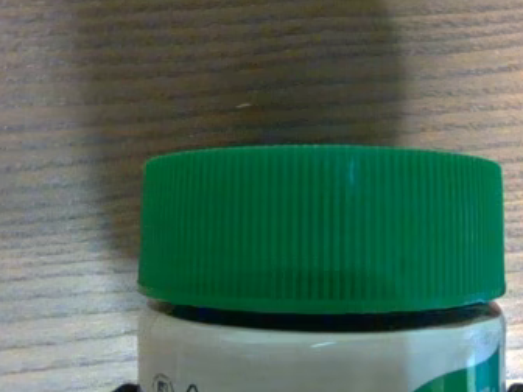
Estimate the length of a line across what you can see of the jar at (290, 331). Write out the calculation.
Actual span ≈ 5.6 cm
Edge pixels: (139, 331), (503, 331)
Span in the image = 503 − 139 = 364 px
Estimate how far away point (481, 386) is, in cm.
7.4
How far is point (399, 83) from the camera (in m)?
0.13
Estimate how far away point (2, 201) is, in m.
0.12
